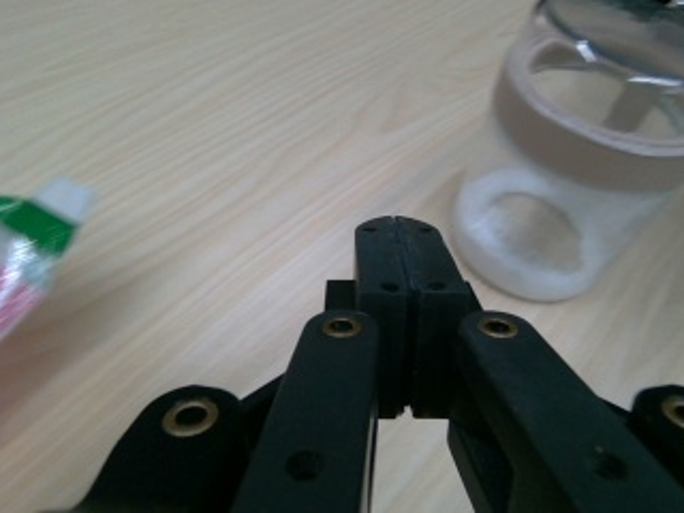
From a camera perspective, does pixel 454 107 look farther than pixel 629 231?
Yes

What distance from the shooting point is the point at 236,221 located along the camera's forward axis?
0.236 m

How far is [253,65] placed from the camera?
31.8 cm

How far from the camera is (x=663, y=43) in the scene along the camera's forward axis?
6.16 inches

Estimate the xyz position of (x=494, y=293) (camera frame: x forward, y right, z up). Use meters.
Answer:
(0.215, 0.072, -0.018)

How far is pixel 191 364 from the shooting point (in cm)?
19.0

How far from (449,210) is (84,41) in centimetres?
27.8

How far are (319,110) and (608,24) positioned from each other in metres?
0.172

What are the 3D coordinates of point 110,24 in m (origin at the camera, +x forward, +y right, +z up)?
(0.342, -0.168, 0.169)

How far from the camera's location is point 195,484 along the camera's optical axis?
0.050 m

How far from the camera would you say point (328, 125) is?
28.4cm

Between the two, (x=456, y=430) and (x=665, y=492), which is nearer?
(x=665, y=492)

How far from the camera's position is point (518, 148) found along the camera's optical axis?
0.548 ft

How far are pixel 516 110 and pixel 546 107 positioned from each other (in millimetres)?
13

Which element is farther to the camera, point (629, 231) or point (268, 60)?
point (268, 60)

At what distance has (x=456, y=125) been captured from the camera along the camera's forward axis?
11.40 inches

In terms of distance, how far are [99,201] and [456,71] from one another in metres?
0.244
